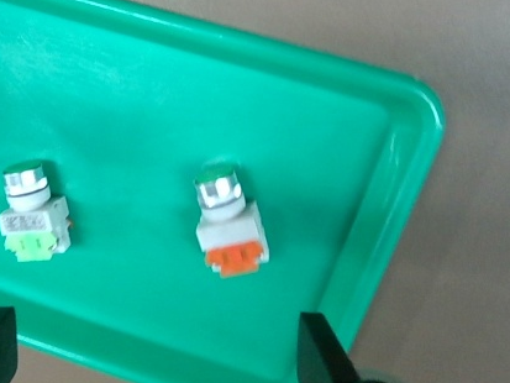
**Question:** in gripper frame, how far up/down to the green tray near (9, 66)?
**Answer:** 10.9 cm up

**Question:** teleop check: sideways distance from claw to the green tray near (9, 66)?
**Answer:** 10.7 cm to the left

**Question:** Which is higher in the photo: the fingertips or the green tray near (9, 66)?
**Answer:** the green tray near (9, 66)

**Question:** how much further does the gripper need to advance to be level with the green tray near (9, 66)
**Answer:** about 15.7 cm

